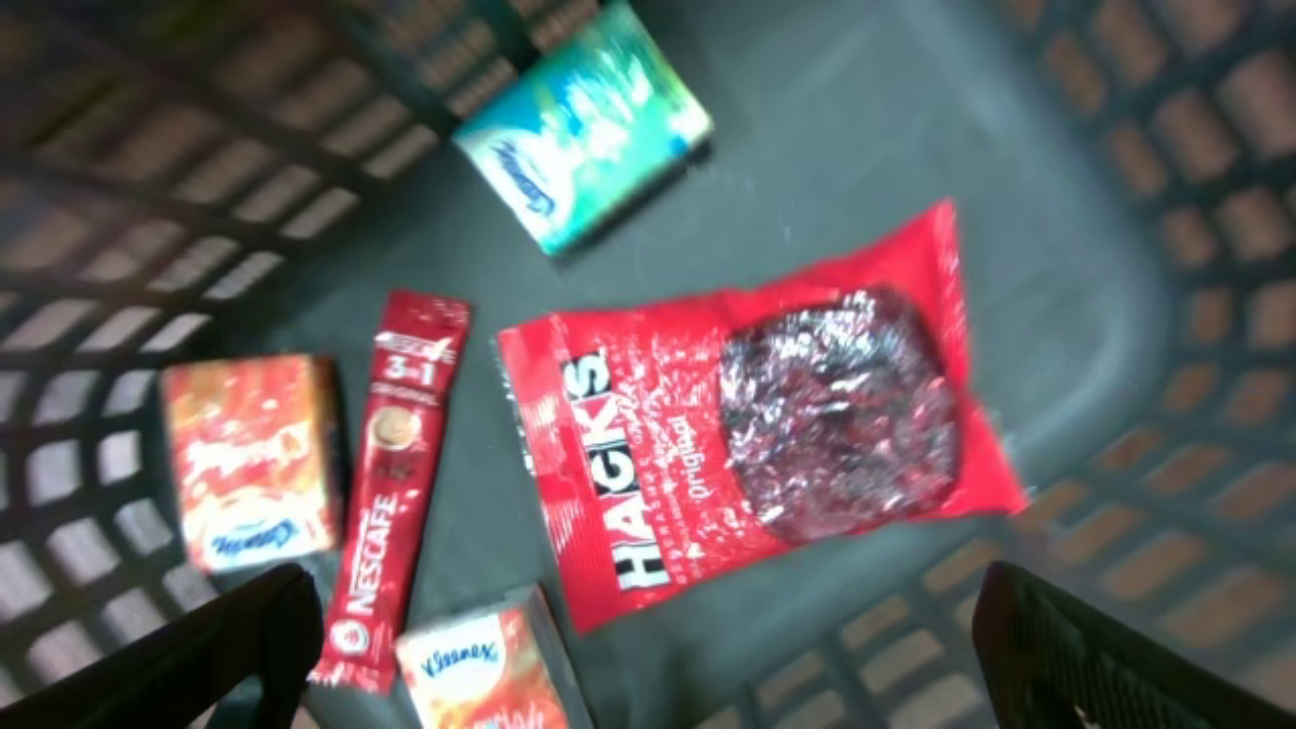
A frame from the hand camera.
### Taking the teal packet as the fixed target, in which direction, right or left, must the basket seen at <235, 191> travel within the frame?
Right

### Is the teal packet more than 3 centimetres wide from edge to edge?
Yes

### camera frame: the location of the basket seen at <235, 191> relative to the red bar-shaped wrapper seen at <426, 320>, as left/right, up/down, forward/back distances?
Left 3.8 centimetres, up 3.5 centimetres, back 5.8 centimetres

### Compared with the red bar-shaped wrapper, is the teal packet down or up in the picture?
Up

